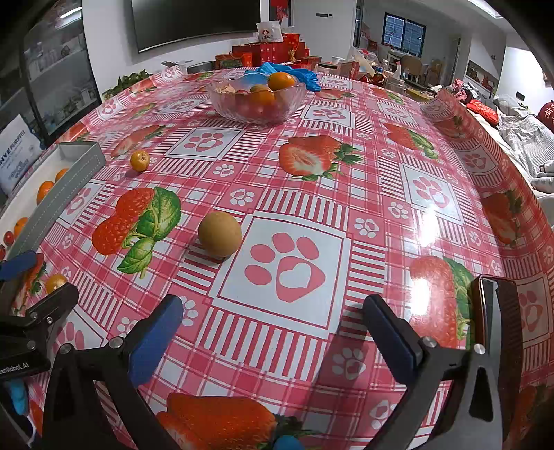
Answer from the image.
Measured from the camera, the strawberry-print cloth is 10.7 centimetres away.
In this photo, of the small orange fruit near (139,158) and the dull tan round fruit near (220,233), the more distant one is the small orange fruit.
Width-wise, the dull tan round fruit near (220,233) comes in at 2.5 centimetres.
